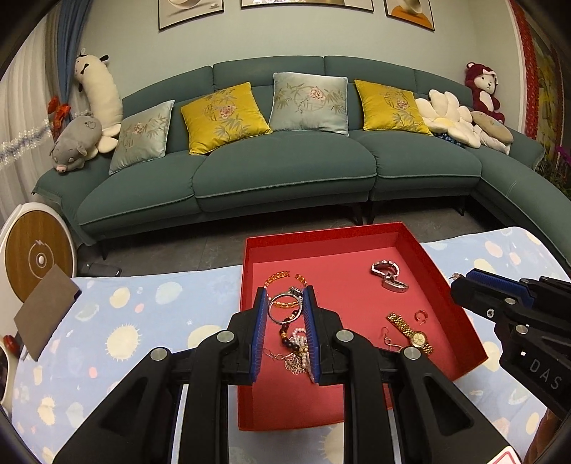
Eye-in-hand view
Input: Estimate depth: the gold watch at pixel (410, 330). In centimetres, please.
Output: 21 cm
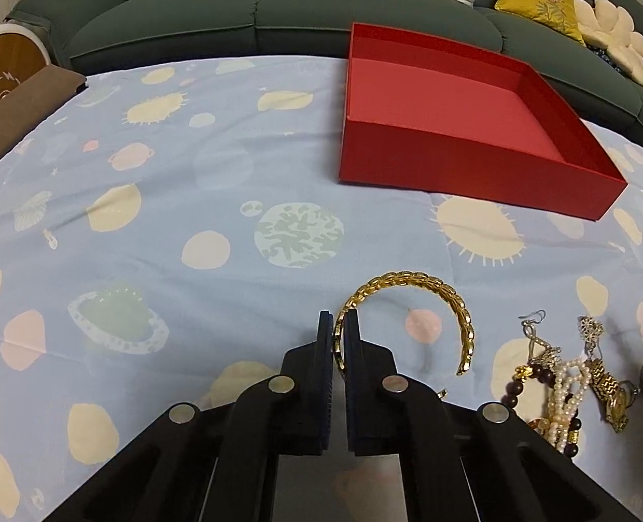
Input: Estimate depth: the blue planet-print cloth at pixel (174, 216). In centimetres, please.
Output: 19 cm
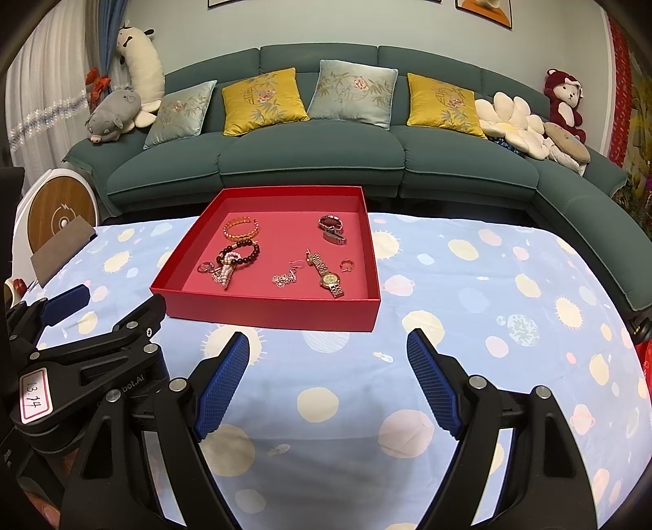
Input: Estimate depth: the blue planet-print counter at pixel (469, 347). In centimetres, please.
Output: 22 cm
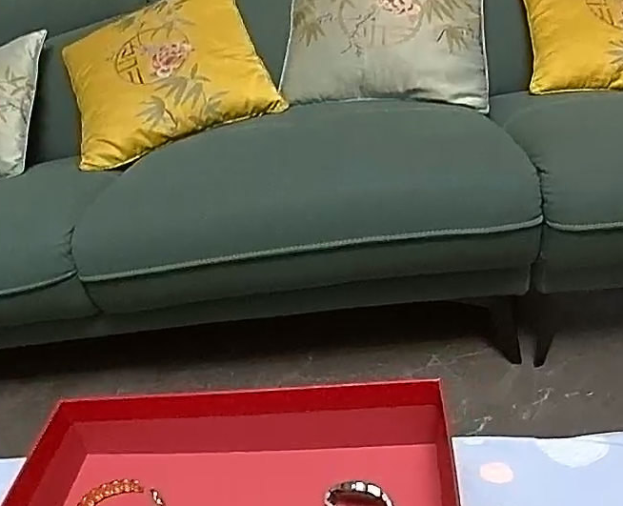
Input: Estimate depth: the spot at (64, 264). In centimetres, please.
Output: 87 cm
